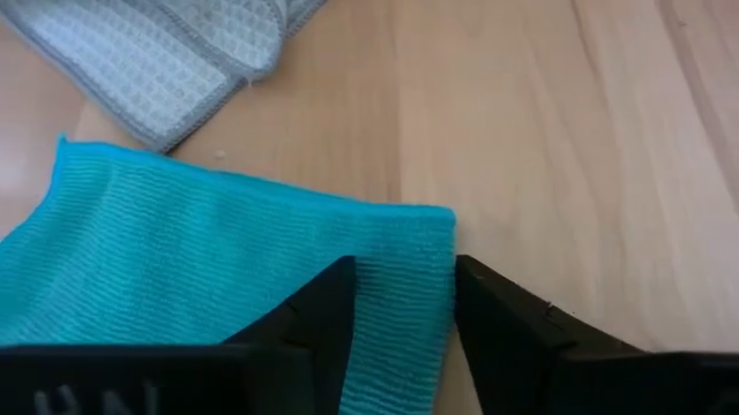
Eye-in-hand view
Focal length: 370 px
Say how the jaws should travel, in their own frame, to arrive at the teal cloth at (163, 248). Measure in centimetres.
Left 8.1 cm, up 0.1 cm and forward 1.6 cm
